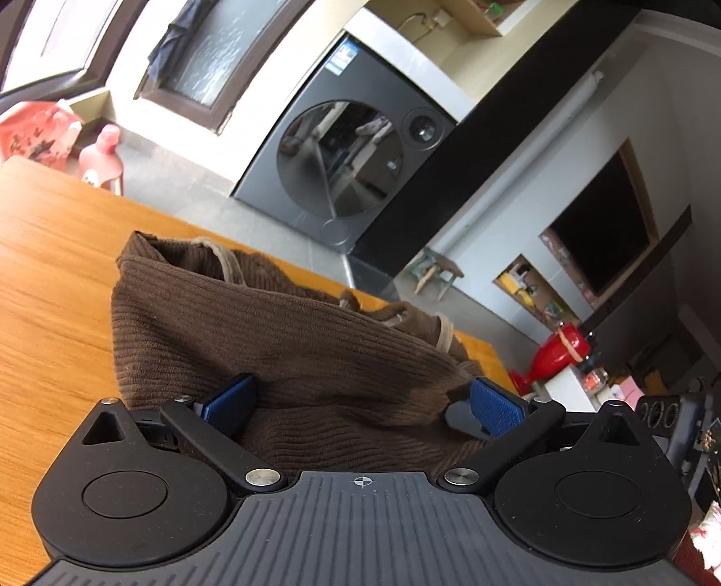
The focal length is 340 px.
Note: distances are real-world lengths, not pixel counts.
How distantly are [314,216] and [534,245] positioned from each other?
181.8cm

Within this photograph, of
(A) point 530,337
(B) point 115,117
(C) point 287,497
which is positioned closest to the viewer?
(C) point 287,497

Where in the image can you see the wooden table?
[50, 289]

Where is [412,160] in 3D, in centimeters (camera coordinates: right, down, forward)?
(21.4, -57.7, 131.5)

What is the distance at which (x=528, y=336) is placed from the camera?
3.094 meters

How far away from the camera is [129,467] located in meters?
0.052

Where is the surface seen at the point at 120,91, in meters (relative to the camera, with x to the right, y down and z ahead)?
(-0.950, -0.822, 0.887)

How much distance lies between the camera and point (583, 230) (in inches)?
92.37

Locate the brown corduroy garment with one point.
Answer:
(280,343)

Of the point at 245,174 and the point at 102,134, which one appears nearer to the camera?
the point at 102,134

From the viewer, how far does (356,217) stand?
1458 mm

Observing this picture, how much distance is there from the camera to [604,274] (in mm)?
2790

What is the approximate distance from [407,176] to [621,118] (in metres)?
1.901

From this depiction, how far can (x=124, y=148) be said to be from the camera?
1.010 m

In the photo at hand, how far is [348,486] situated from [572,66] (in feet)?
5.985

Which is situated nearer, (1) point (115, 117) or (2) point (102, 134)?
(2) point (102, 134)

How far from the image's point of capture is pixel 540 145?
1.641 m

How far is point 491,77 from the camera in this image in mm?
1193

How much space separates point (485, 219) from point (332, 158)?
123.7 centimetres
